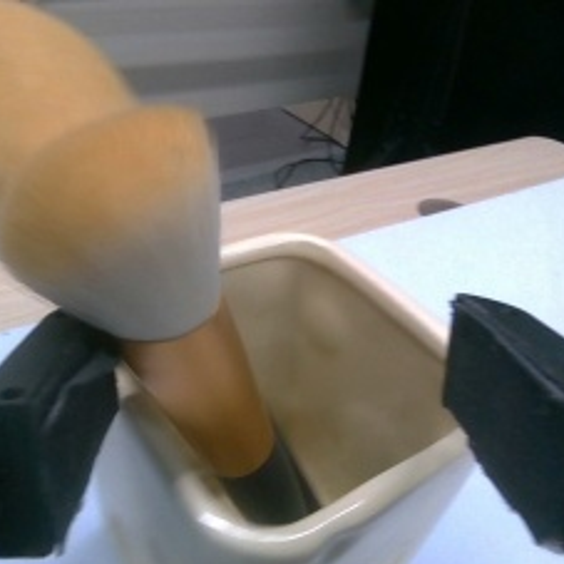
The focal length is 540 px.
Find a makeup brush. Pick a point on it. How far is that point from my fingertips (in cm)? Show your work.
Where the fingertips would meet: at (275, 334), depth ≈ 11.4 cm
Makeup brush: at (80, 192), depth ≈ 6.4 cm
Forward = object depth − fingertip depth = 6.4 − 11.4 = -5.0 cm
Right of the fingertips ≈ -2.7 cm
Down from the fingertips ≈ -2.0 cm
Straight-line distance = √(forward² + right² + down²) = √((-5.0)² + (-2.7)² + (-2.0)²) = 6.0 cm
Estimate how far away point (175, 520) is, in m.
0.100
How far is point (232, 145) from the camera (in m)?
2.017
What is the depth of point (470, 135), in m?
1.414
